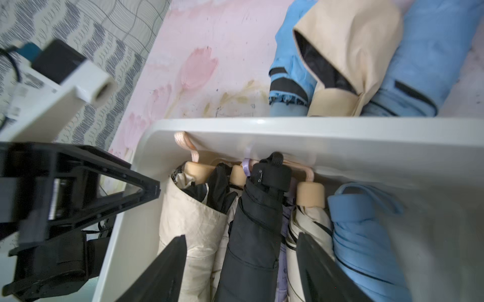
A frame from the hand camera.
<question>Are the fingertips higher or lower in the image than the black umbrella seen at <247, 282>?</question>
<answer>higher</answer>
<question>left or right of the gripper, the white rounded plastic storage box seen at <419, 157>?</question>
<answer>right</answer>
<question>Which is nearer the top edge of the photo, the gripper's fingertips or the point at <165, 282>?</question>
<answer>the gripper's fingertips</answer>
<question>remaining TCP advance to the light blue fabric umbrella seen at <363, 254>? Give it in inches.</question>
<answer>about 1.1 in</answer>
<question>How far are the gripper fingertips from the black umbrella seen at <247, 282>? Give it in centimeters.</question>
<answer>about 8.6 cm</answer>
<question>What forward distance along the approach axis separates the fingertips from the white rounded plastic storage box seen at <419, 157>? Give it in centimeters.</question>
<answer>about 1.8 cm</answer>
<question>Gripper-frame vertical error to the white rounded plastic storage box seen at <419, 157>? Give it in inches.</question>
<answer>1.7 in up</answer>
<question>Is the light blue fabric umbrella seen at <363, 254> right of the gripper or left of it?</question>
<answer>right</answer>
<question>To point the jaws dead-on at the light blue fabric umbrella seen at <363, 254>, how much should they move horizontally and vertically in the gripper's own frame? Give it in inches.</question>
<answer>4.1 in right, then 2.0 in down</answer>
